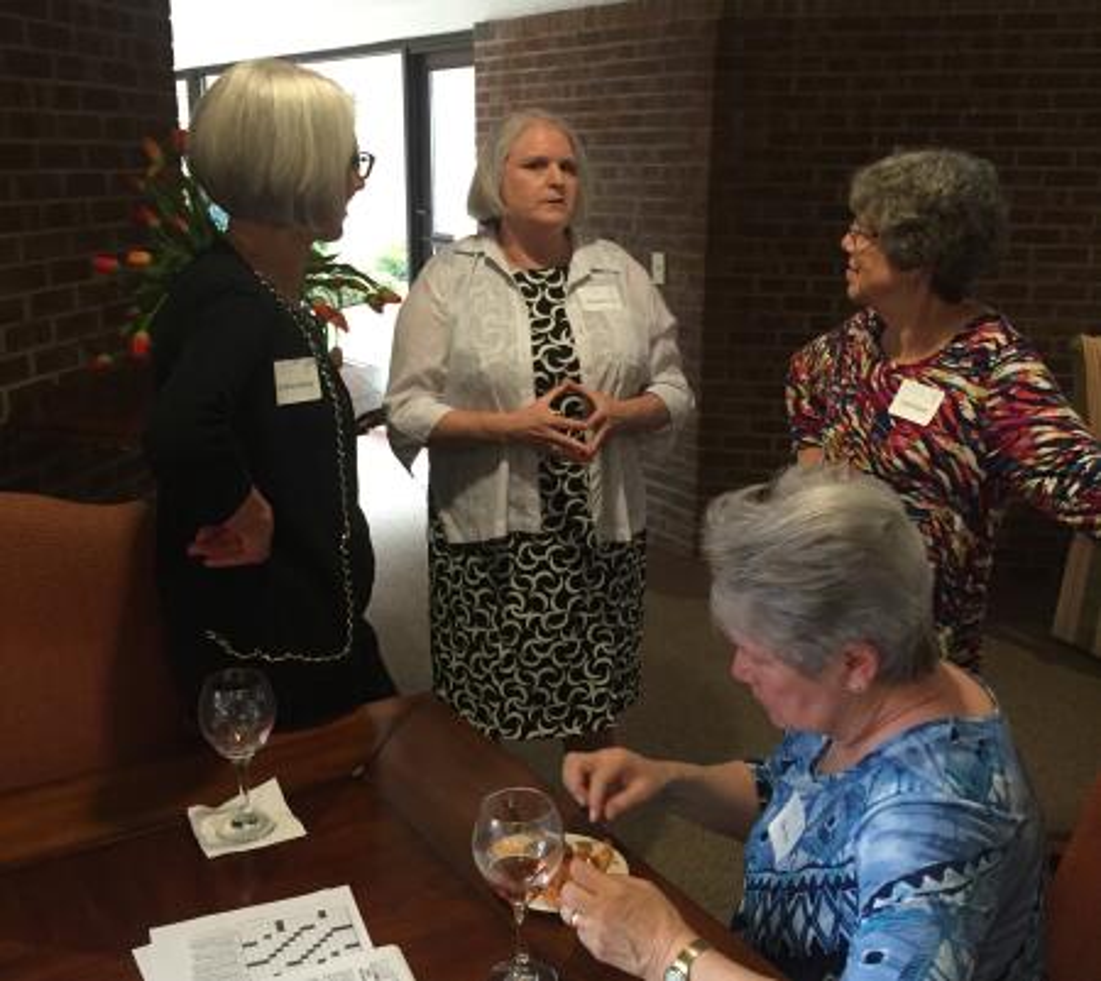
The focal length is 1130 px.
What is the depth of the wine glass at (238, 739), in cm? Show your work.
Edge pixels: (235, 667), (235, 844)
Actual span: about 20.9 cm
Span in pixels = 844 - 667 = 177 px
Depth = focal length * actual span / span in pixels = 1130 * 20.9 / 177 = 133.4 cm
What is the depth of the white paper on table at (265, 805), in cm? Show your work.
Edge pixels: (196, 839), (290, 806)
Actual span: about 11.7 cm
Span in pixels = sqrt((290 - 196)^2 + (839 - 806)^2) = 100 px
Depth = focal length * actual span / span in pixels = 1130 * 11.7 / 100 = 132.2 cm
